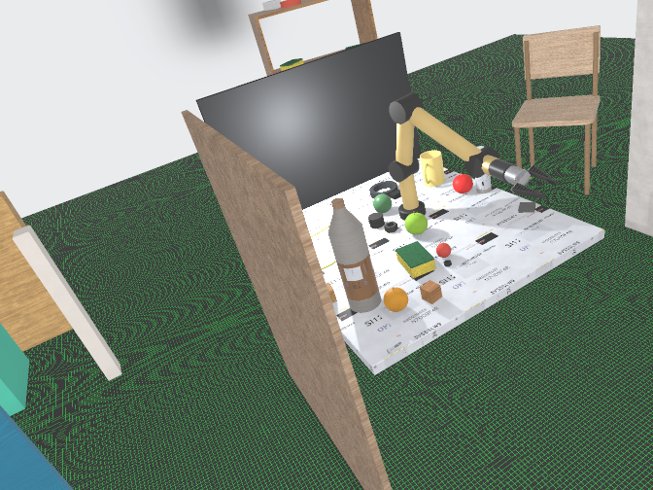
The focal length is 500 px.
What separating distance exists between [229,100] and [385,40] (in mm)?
619

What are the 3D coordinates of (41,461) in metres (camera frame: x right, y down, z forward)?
(-0.997, 0.760, 1.847)

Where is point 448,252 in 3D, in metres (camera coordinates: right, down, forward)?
(0.348, 0.021, 1.403)

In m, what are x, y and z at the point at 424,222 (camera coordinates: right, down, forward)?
(0.304, -0.071, 1.535)

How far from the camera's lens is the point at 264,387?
86.94 inches

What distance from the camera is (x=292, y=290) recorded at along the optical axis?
124.4 centimetres

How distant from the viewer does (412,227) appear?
1.536 m

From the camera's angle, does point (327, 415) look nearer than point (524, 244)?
No

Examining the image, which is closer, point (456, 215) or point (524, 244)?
point (524, 244)

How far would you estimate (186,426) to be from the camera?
2.141 m

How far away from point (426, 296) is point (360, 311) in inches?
6.90

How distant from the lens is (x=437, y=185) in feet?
5.981

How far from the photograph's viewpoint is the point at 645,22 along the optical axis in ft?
6.433

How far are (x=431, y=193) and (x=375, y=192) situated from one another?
20.9cm

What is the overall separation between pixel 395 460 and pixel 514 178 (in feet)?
3.460

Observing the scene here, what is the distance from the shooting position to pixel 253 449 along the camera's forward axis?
6.364 feet

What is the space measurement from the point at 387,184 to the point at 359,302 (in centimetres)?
73.4

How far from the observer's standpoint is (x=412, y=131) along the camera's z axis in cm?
149.2

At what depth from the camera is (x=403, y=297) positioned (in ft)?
4.099

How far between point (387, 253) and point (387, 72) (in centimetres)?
76.6
